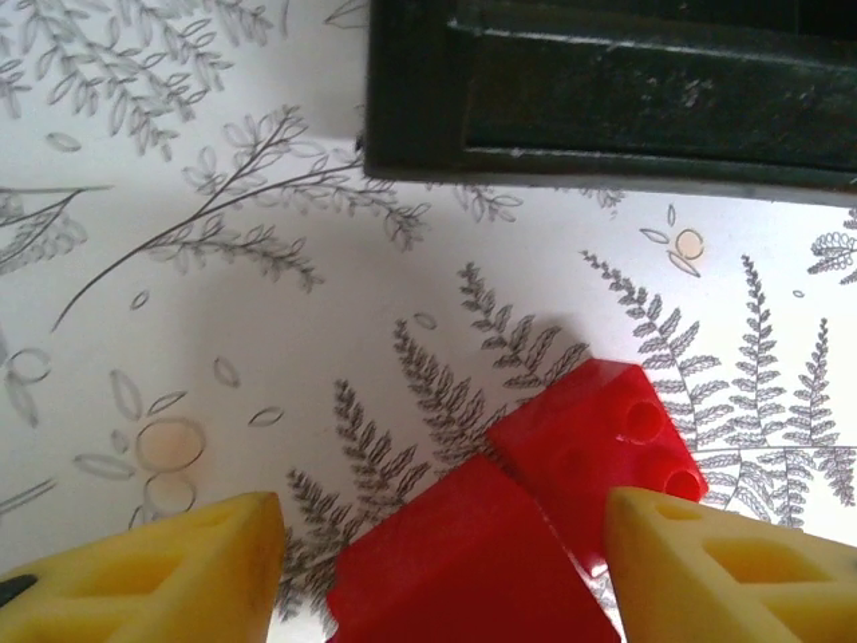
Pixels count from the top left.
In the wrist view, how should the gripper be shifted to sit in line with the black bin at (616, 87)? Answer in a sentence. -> It needs 0.026 m right and 0.069 m up.
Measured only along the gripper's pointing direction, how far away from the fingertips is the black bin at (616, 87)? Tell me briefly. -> The black bin at (616, 87): 0.018 m.
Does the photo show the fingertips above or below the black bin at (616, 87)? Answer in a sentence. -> In the photo, the fingertips are below the black bin at (616, 87).
